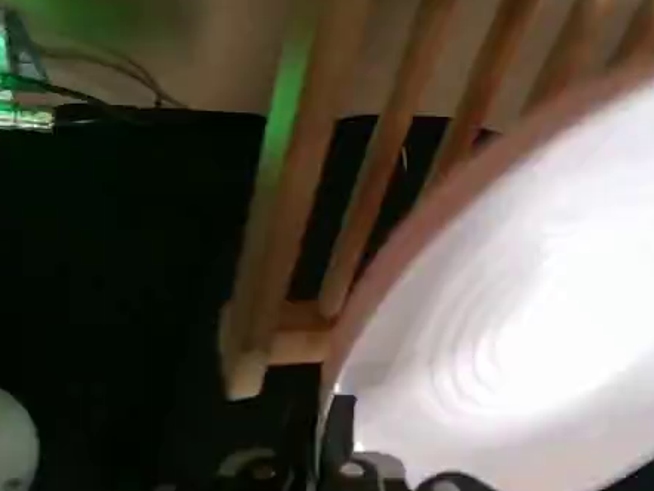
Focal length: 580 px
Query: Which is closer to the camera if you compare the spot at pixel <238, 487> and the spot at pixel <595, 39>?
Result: The spot at pixel <238, 487>.
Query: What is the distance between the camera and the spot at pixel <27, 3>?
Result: 45.9 cm or so.
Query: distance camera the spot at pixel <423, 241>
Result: Looks like 11.8 cm.
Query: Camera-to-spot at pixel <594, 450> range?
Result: I'd say 20.1 cm.
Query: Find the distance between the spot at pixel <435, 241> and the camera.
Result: 11.7 cm.
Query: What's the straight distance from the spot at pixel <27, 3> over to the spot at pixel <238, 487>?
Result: About 47.9 cm apart.
